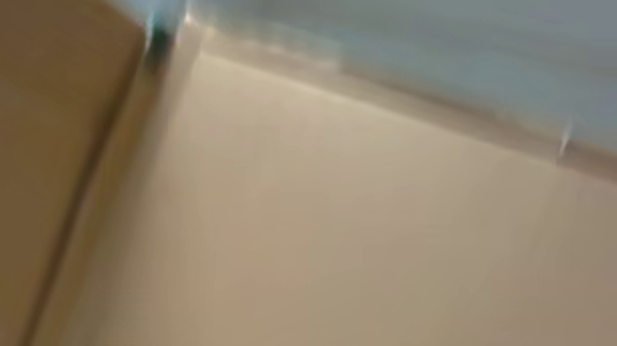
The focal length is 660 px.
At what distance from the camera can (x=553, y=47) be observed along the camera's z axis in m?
2.542

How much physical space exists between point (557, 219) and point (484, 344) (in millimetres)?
160

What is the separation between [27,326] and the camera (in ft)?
2.583

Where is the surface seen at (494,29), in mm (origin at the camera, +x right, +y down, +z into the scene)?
(696, -537, 2660)

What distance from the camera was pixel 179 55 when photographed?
3.039 ft

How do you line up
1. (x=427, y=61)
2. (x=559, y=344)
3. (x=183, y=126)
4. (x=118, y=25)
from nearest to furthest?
(x=559, y=344)
(x=118, y=25)
(x=183, y=126)
(x=427, y=61)

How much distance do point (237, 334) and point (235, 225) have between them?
0.468ft

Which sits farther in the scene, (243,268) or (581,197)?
(243,268)

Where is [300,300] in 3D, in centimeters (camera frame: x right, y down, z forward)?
(-1.1, 16.0, 81.6)

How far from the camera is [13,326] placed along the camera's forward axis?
0.766 m

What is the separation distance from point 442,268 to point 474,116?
0.606 feet

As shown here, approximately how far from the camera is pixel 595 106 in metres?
2.424

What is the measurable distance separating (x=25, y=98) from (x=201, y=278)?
31.6cm

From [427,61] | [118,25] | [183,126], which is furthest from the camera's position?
[427,61]

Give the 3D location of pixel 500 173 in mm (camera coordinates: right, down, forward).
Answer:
(218, 2, 789)

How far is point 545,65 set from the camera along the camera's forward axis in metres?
2.538

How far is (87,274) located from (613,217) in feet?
2.127

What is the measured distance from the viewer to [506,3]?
266.3 cm

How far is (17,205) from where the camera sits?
2.419 ft

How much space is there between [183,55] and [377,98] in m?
0.280

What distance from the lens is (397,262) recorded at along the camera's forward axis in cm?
79.5

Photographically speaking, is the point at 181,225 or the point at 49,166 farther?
the point at 181,225

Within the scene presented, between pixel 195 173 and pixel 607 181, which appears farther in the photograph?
pixel 195 173
